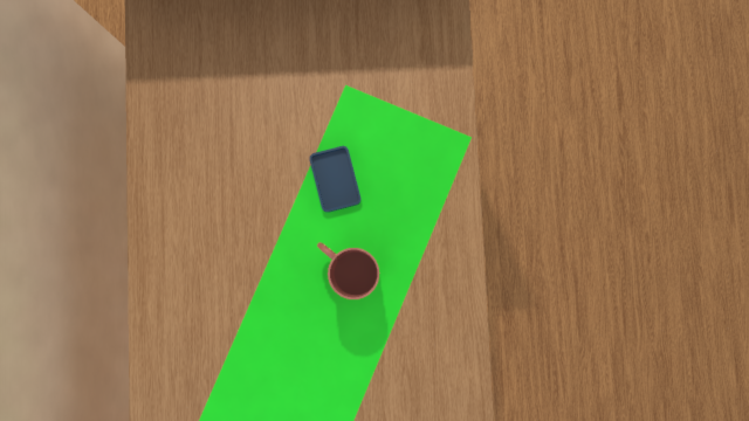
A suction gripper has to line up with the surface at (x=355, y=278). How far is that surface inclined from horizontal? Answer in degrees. 0
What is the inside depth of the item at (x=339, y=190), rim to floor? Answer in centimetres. 1.1
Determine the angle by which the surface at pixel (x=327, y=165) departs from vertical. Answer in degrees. 90
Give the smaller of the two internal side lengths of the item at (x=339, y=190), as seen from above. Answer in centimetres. 6.0
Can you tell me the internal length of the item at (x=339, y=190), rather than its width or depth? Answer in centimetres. 9.5
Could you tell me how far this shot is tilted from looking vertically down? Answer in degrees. 5
